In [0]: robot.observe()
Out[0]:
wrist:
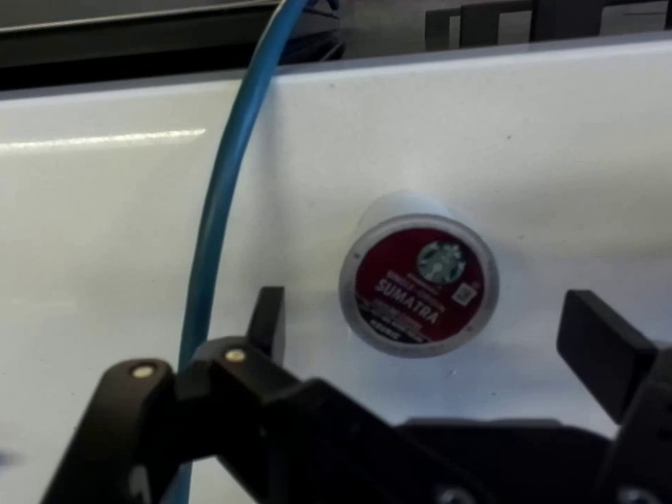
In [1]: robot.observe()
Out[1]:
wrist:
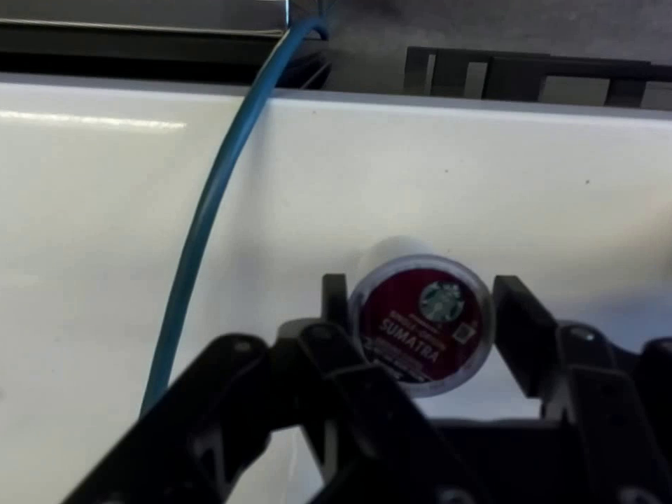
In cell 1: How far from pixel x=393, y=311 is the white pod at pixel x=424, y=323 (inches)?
Approx. 0.4 inches.

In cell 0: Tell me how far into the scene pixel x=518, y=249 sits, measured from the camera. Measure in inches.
Approx. 7.7 inches.

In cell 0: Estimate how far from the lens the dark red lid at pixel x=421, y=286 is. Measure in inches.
Approx. 6.2 inches.

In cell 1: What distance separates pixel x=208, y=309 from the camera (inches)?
Approx. 10.2 inches.

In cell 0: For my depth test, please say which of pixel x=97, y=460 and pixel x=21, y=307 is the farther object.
Pixel x=21, y=307.

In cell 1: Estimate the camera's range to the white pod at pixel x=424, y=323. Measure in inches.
Approx. 6.4 inches.

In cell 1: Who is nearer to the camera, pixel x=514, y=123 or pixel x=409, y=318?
Pixel x=409, y=318.

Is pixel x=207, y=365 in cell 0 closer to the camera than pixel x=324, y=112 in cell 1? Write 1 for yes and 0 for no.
1

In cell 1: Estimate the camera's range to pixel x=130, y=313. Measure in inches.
Approx. 10.3 inches.

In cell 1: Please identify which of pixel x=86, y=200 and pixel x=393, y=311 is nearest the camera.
Pixel x=393, y=311.

